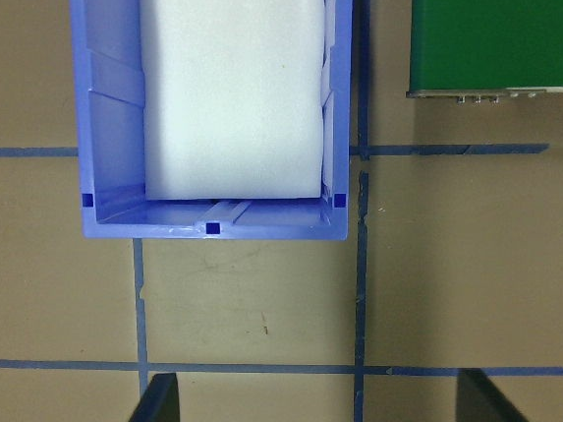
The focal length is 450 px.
### Work out how far the surface at (475, 136) is from the surface at (19, 364).
[a] 21.8 inches
[b] 40.1 inches
[a] 21.8 inches

### Work out how far the surface at (554, 17) is from the surface at (133, 262).
[a] 17.8 inches
[b] 44.2 inches
[c] 28.0 inches
[d] 11.3 inches
[a] 17.8 inches

### Work out how far the surface at (68, 43) is from the surface at (77, 71).
[a] 10.6 inches
[b] 6.4 inches
[b] 6.4 inches

### Which is at a greater distance from the camera, the surface at (554, 17) or the surface at (68, 43)?
[a] the surface at (554, 17)
[b] the surface at (68, 43)
[b] the surface at (68, 43)

### Check which of the surface at (465, 193) and the surface at (77, 71) is farther from the camera.
[a] the surface at (77, 71)
[b] the surface at (465, 193)
[b] the surface at (465, 193)

### What's the distance to the surface at (133, 262) from the camera position?
[a] 19.2 inches
[b] 8.9 inches
[c] 41.5 inches
[d] 89.8 inches
[a] 19.2 inches

